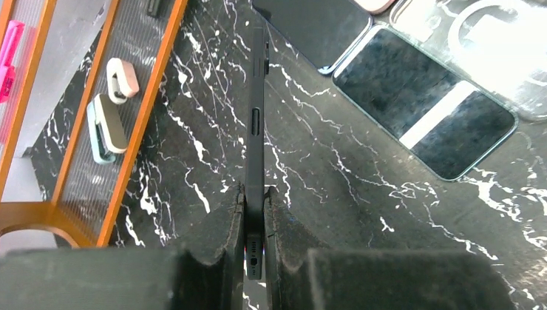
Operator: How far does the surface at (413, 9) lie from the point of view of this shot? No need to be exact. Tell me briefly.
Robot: Maybe 29 centimeters.
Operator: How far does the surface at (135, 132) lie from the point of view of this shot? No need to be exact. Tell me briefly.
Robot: Maybe 45 centimeters.
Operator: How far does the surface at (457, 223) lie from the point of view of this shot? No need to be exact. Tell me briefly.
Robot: Maybe 26 centimeters.
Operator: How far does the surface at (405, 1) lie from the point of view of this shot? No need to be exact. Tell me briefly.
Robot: Maybe 30 centimeters.
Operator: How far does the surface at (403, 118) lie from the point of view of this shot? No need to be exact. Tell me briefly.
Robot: Maybe 28 centimeters.
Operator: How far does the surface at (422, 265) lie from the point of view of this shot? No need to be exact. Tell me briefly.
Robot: Maybe 3 centimeters.
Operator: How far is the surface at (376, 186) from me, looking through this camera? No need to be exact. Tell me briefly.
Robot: Somewhere near 30 centimeters.
